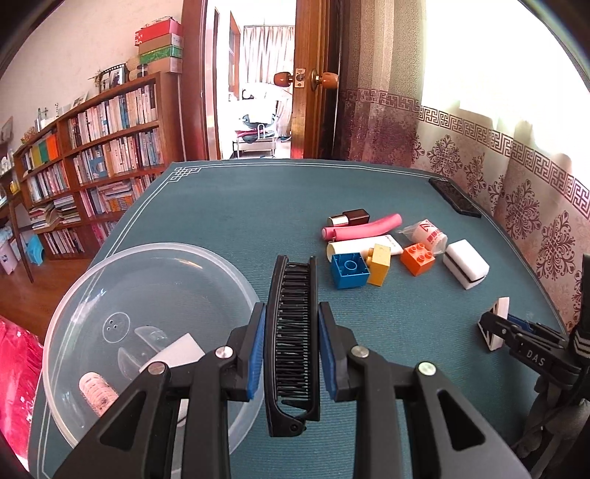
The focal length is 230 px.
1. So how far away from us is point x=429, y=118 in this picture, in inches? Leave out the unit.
17.9
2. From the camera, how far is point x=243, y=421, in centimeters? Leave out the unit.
10.0
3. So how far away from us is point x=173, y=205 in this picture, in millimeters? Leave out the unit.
339
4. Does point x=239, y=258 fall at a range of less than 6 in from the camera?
No.
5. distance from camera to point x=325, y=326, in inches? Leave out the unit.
3.7
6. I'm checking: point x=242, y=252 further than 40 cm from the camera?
No.
